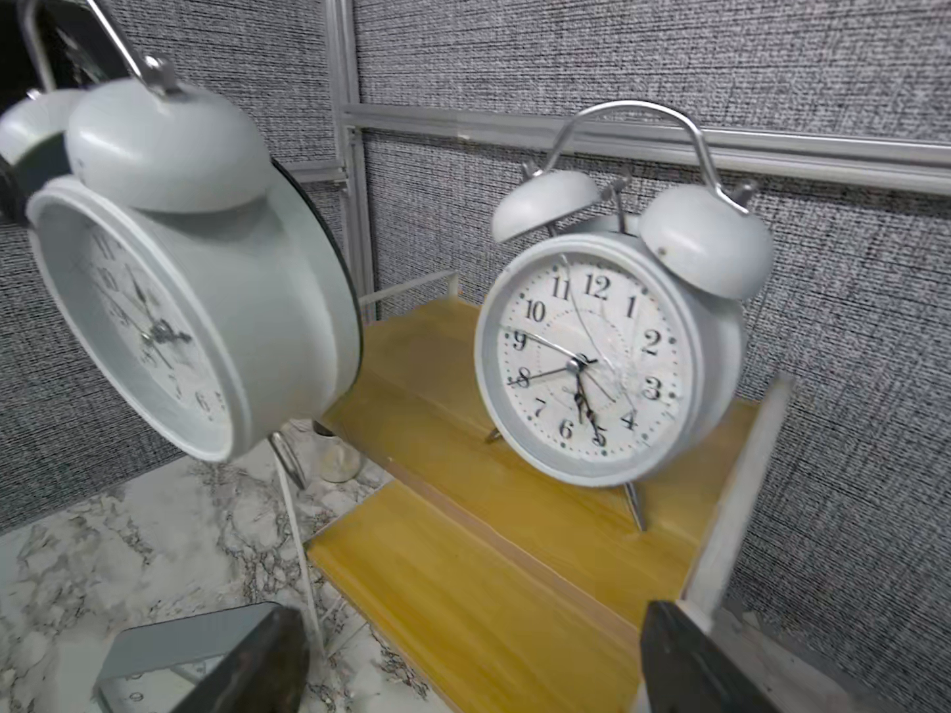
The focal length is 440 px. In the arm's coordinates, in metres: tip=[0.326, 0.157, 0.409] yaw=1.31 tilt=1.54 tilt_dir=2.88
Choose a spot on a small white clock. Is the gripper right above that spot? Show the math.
Small white clock: pixel (610, 326)
Going straight down, the gripper lands: below the image
Gap right in the image ≈ 0.049 m
Gap up in the image ≈ 0.096 m
Image right, in the arm's axes = (cos(yaw), sin(yaw)) = (cos(1.31), sin(1.31)) = (0.258, 0.966)
Image up, in the arm's axes = (-sin(yaw), cos(yaw)) = (-0.966, 0.258)
Move = gap right × image right + gap up × image up = 0.049 × (0.258, 0.966) + 0.096 × (-0.966, 0.258) = (-0.080, 0.072) m
New position = tip + move = (0.326, 0.157) + (-0.080, 0.072) = (0.246, 0.229) m
Distance to move = √((-0.080)² + 0.072²) = 0.108 m
Lined up (within 0.02 m)? 0.108 ≥ 0.02, so no
